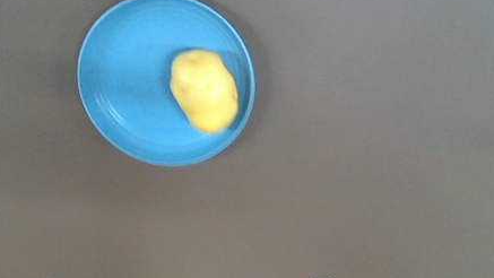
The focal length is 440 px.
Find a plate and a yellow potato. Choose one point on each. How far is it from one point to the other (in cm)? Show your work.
Plate: pixel (130, 48), depth ≈ 49.2 cm
Yellow potato: pixel (202, 85), depth ≈ 45.5 cm
Difference across the image ≈ 9.4 cm
Depth difference = 49.2 − 45.5 = 3.7 cm
Straight-line distance = √(difference across the image² + depth difference²) = √(9.4² + 3.7²) = 10.1 cm
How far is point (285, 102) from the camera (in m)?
0.508
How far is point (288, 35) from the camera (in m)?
0.477
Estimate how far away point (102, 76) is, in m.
0.505
